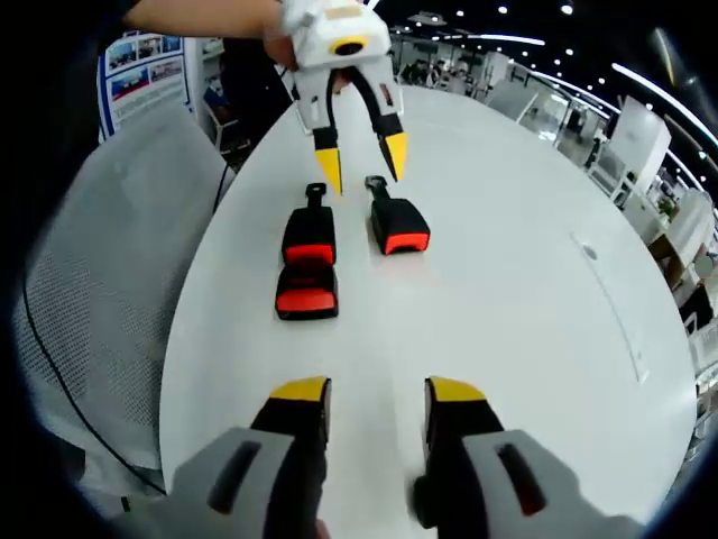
Compute the depth of point x=508, y=257 in camera coordinates. In mm, please.
Answer:
252 mm
Roughly how much farther back than point x=495, y=381 is point x=220, y=137, in mm?
Answer:
1130 mm
From the camera, how far is point x=349, y=371, in mm?
Answer:
167 mm
What's the 3D distance point x=508, y=257 to point x=279, y=188, in mm?
Answer:
320 mm
Compared with point x=192, y=374, is point x=406, y=99 farther from the camera?
Answer:
Yes
How far off is point x=406, y=99 from point x=349, y=371, in mm?
Answer:
1071 mm
